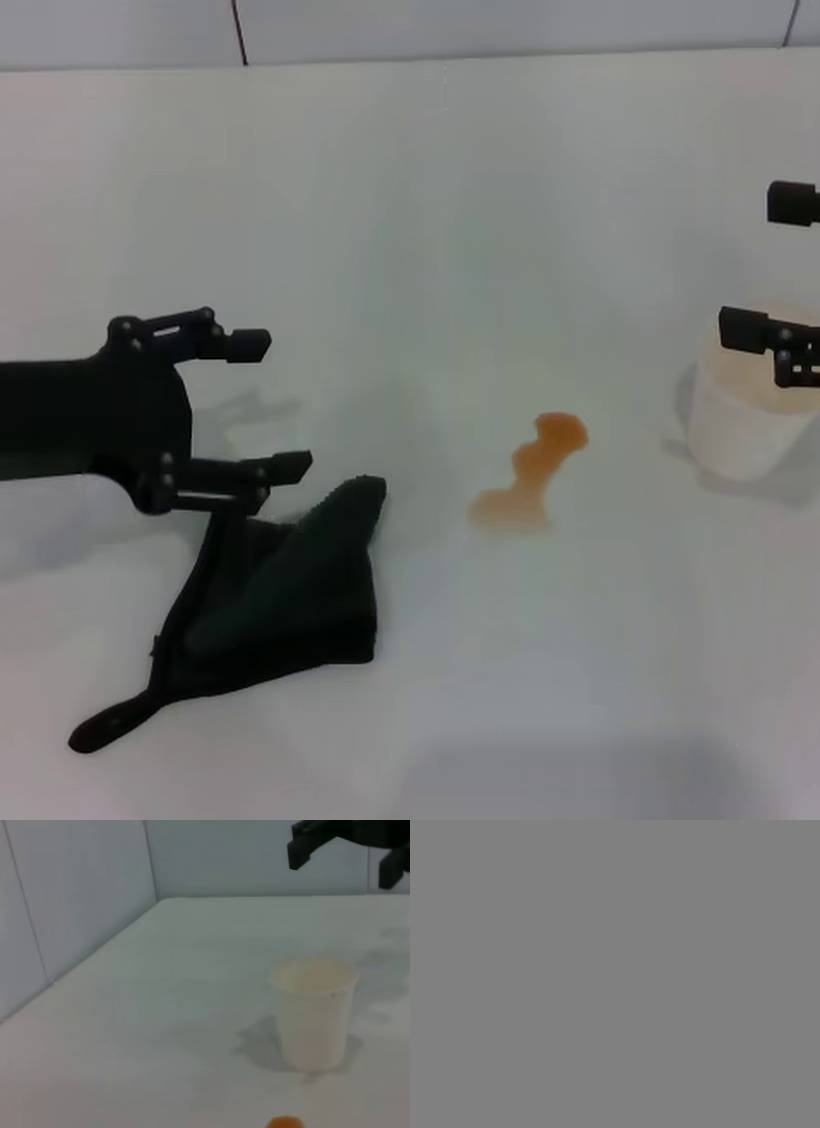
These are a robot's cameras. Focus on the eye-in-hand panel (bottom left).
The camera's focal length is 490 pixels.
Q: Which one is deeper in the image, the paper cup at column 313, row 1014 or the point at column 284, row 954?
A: The point at column 284, row 954, I'd say.
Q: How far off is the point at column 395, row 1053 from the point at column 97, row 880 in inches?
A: I'd say 18.8 inches.
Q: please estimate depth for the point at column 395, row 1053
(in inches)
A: Its depth is about 17.0 inches.
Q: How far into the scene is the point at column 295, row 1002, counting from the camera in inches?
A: It's roughly 15.0 inches from the lens.
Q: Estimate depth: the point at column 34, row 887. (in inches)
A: 23.1 inches.
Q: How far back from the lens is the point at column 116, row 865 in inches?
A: It's about 30.4 inches away.
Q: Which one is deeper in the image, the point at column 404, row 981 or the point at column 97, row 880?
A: Probably the point at column 97, row 880.
